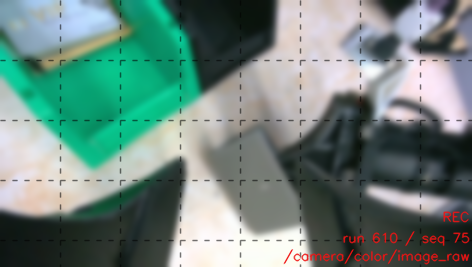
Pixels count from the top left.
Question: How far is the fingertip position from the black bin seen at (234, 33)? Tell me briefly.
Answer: I estimate 22.1 cm.

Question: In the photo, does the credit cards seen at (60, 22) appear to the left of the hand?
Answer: yes

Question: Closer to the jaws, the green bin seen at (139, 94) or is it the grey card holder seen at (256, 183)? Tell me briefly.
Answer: The grey card holder, it's closer.

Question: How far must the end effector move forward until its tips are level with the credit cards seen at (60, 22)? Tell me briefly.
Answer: Close to 13.0 cm.

